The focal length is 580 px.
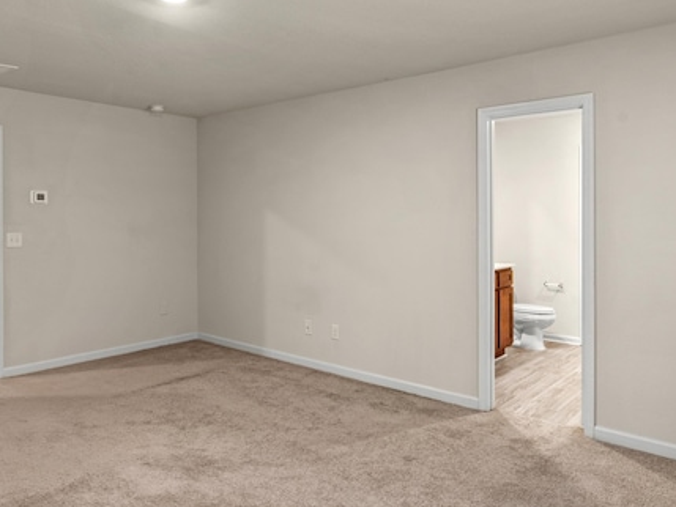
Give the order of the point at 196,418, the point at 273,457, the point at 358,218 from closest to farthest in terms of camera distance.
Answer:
the point at 273,457, the point at 196,418, the point at 358,218

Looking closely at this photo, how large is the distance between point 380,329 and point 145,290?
2.52m

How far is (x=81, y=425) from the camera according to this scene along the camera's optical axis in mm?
3679

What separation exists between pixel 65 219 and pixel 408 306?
3118 mm

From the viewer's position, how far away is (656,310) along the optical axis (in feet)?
10.7

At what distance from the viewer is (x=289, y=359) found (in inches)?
207

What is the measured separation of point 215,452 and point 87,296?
2.66 m

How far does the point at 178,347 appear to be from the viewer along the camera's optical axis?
5.81 metres

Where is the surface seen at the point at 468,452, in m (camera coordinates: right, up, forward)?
(0.73, -1.11, 3.31)

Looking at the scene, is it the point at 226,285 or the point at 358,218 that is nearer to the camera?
the point at 358,218

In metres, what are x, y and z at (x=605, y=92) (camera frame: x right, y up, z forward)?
(1.56, 0.95, 3.35)

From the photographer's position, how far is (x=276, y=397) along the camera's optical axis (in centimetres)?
426

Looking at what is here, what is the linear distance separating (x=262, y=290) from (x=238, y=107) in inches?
69.4

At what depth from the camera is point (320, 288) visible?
499 cm

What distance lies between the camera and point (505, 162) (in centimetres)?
647

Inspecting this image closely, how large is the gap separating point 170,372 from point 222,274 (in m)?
1.26

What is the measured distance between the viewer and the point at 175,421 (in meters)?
3.78

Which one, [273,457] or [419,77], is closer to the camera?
[273,457]

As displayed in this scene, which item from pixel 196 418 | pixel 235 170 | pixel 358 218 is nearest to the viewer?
pixel 196 418

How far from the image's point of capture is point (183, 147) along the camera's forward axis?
5.92 meters

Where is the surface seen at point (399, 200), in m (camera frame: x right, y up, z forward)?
(0.47, 0.41, 4.39)

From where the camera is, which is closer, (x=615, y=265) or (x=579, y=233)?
(x=615, y=265)

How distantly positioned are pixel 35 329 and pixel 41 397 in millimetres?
896
